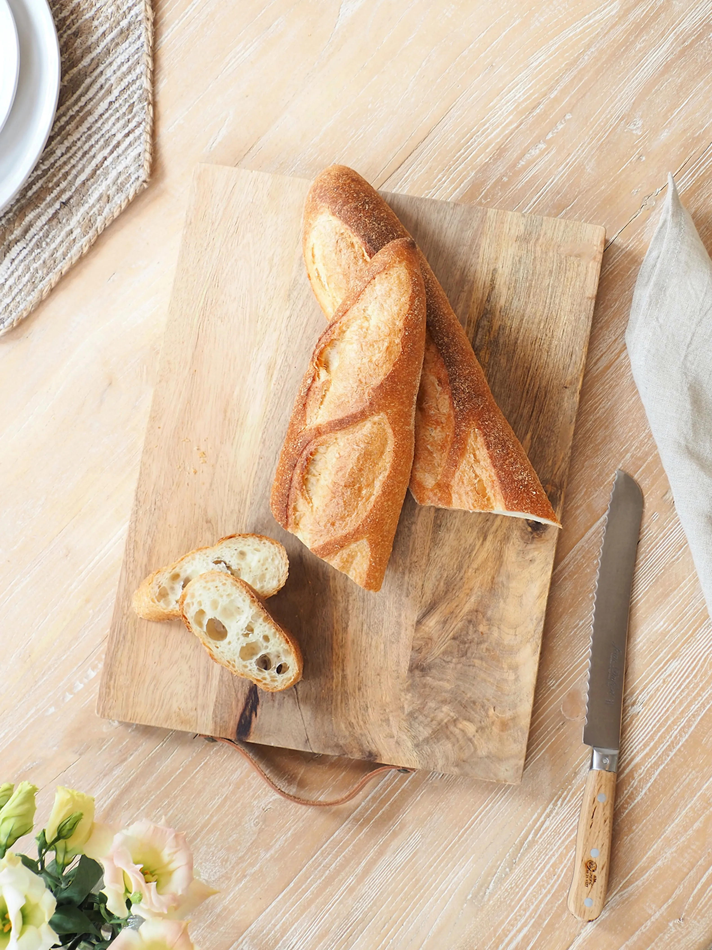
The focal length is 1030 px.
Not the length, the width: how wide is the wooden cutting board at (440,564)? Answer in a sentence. The true width of the wooden cutting board at (440,564) is 30.6 cm.
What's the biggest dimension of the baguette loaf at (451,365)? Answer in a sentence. Along its longest axis, the baguette loaf at (451,365) measures 27.3 cm.
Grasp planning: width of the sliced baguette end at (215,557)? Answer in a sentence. The sliced baguette end at (215,557) measures 5.1 cm across.
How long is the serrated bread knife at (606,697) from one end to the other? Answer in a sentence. In real life, the serrated bread knife at (606,697) is about 32.6 cm long.
